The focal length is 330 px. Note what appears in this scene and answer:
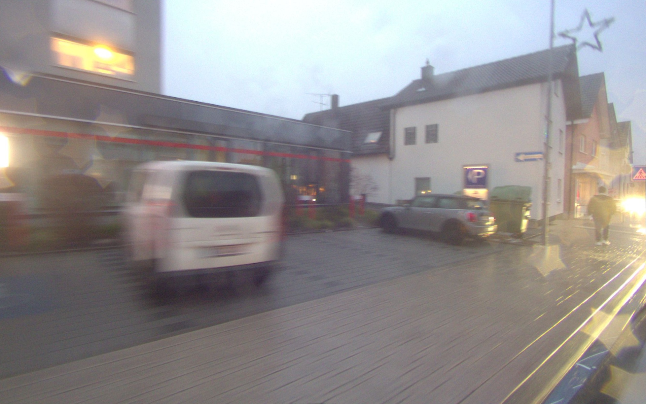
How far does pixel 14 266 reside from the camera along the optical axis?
219 inches

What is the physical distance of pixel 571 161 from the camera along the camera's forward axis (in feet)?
78.5

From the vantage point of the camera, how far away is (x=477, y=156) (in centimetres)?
1647

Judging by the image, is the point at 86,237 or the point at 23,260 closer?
the point at 23,260

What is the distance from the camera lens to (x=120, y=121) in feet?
33.2

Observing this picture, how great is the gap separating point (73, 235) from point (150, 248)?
17.1ft

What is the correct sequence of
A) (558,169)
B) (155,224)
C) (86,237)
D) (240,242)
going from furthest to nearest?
(558,169) → (86,237) → (240,242) → (155,224)

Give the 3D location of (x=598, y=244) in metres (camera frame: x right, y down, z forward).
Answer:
(8.68, 1.40, 10.37)

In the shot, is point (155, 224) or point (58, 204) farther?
point (58, 204)

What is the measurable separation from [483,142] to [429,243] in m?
9.24

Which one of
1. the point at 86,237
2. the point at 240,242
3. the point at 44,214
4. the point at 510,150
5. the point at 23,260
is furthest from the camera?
the point at 510,150

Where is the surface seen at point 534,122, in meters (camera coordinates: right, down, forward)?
(9.60, -3.22, 14.84)

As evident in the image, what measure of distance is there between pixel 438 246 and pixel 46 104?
36.7ft

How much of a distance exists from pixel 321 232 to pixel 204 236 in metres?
6.93

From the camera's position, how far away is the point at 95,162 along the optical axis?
10.9 metres

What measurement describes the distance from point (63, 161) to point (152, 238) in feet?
24.9

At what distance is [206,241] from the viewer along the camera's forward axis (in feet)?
13.6

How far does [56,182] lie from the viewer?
7.13 meters

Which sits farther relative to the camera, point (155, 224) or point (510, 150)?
point (510, 150)

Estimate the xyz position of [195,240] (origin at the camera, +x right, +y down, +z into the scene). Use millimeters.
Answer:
(-1505, 498, 4087)

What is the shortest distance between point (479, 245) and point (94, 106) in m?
11.7

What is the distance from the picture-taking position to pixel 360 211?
1412cm

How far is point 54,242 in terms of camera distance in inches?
270
